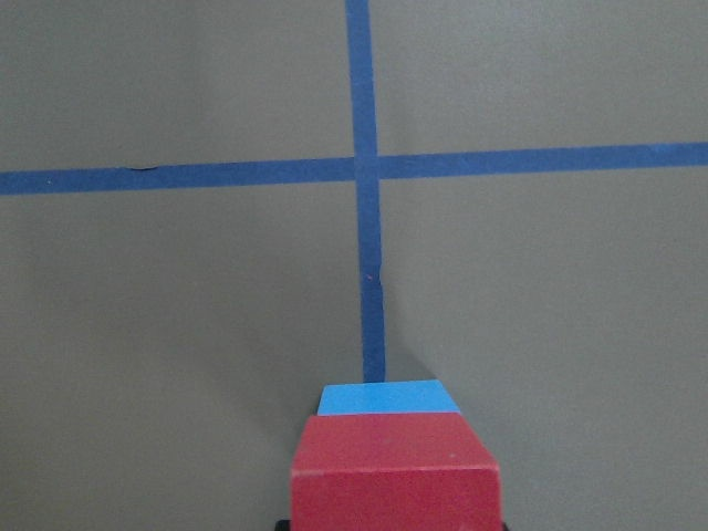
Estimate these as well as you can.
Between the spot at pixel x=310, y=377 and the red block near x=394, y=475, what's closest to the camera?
the red block near x=394, y=475

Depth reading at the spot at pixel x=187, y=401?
22cm

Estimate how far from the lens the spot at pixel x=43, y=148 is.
22cm

